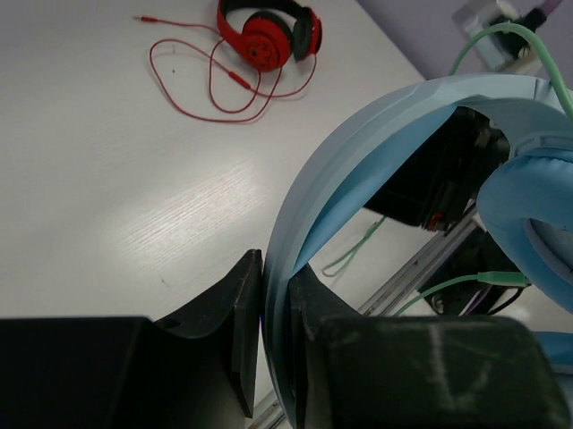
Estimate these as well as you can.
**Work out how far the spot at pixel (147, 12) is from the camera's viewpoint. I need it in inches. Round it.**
23 inches from the camera.

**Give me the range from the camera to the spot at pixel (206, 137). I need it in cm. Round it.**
About 53 centimeters.

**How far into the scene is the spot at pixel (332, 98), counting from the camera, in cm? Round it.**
That's 64 centimeters.

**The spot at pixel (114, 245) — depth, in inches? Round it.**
Its depth is about 17 inches.

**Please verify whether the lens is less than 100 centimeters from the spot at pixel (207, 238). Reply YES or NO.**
YES.

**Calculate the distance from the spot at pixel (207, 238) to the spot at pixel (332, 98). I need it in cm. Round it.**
Approximately 35 centimeters.

